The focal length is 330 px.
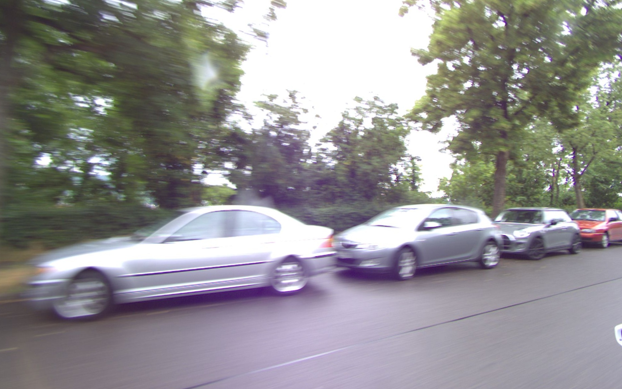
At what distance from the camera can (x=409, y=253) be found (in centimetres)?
674

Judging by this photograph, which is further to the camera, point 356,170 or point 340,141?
point 340,141

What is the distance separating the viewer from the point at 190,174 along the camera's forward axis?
37.9 ft

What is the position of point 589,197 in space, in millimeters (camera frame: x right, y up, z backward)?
(23160, -255, -27601)

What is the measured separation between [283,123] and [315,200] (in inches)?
139

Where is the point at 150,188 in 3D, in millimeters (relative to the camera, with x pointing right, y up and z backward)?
(-5412, 181, -11107)

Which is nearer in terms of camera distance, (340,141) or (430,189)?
(340,141)

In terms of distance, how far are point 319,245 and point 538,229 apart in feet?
24.0

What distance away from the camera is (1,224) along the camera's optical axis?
8.59 m

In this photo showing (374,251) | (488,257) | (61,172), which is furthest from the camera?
(61,172)

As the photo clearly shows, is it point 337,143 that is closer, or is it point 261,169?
point 261,169

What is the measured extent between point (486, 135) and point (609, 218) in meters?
6.02

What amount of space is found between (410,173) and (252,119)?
1803 cm

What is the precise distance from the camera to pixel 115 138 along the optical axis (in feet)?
32.5

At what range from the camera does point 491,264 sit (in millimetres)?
7848

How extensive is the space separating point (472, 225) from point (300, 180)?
677 cm

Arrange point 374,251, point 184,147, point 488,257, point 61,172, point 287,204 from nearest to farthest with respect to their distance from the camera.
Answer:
point 374,251, point 488,257, point 184,147, point 287,204, point 61,172

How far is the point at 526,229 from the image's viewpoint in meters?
9.14

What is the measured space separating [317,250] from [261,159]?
8.15m

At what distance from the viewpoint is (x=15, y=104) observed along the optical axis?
7347 millimetres

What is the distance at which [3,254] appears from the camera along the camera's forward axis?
8.29m

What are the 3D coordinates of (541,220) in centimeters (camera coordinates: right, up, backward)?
(681, -74, -979)

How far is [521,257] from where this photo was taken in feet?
29.7
